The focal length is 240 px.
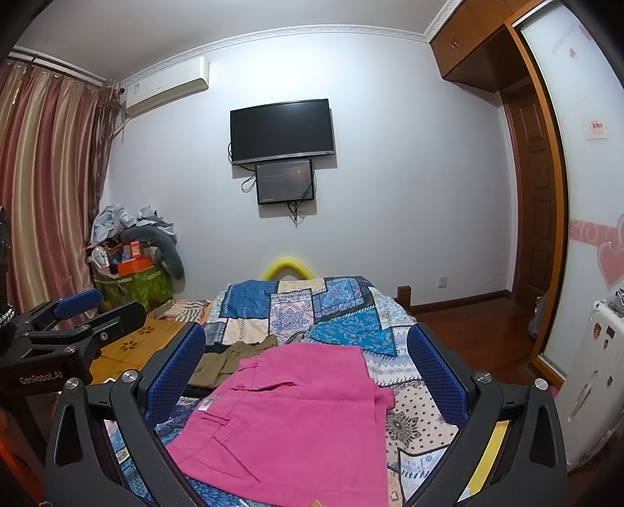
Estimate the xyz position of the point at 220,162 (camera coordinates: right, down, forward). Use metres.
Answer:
(-0.657, -0.761, 1.690)

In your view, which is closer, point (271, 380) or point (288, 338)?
point (271, 380)

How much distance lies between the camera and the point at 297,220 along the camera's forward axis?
69.39 inches

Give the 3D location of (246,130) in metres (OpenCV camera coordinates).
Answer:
(-0.433, -0.954, 1.565)

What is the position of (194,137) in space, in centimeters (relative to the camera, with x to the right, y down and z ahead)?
(-90.9, -101.0, 164.9)

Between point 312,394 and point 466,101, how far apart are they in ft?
8.213

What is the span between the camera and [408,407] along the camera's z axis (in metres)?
0.395

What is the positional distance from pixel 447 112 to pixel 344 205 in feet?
4.282

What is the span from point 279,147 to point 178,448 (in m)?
1.730

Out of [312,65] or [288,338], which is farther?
[312,65]

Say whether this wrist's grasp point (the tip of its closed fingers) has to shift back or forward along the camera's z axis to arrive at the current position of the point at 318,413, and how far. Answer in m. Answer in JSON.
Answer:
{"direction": "forward", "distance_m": 0.212}

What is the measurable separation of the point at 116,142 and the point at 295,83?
6.012 ft

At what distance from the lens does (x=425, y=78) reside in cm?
146.3

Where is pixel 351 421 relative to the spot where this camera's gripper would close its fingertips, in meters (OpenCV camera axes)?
(0.075, 0.228, 0.194)

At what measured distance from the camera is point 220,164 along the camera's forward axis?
169.2 centimetres

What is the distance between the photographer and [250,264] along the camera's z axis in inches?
72.44

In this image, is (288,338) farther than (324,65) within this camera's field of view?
No

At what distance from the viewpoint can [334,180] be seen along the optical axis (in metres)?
1.693

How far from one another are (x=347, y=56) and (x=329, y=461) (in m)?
2.344

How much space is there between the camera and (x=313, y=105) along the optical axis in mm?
1513

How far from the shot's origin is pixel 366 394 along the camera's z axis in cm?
37.8

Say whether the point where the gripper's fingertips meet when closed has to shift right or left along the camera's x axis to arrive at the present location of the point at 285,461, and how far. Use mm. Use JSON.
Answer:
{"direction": "left", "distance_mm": 26}

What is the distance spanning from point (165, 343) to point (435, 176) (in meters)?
2.075

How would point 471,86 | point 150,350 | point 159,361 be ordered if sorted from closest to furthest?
point 159,361, point 150,350, point 471,86

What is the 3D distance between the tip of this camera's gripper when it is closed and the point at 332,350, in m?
0.490

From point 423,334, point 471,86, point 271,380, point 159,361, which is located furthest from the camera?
point 471,86

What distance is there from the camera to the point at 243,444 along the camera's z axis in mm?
257
